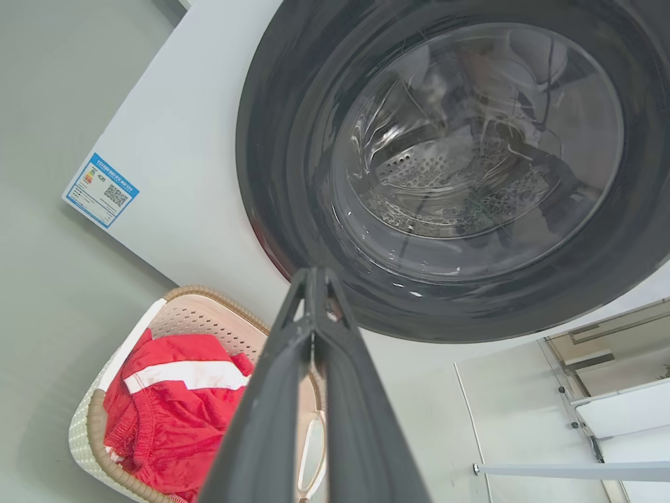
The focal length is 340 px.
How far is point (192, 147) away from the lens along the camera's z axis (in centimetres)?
37.2

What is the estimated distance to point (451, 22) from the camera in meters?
0.287

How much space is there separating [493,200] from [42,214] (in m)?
0.606

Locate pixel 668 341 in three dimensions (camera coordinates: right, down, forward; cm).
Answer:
(289.2, 78.4, 295.3)

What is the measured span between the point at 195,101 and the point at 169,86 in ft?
0.098

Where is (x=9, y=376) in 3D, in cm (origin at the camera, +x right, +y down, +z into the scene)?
(-36.6, 14.0, 33.6)

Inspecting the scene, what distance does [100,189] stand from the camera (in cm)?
42.4

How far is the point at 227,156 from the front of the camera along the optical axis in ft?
1.222

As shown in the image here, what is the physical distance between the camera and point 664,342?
2967 millimetres

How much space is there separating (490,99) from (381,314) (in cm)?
29.1

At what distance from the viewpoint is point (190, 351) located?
439 mm

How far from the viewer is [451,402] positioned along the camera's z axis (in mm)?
1295

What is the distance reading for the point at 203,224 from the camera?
1.430 feet

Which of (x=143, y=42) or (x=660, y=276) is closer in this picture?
(x=660, y=276)

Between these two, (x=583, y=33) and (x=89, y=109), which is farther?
(x=89, y=109)

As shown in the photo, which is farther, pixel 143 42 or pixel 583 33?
pixel 143 42

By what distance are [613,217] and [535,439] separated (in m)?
1.998
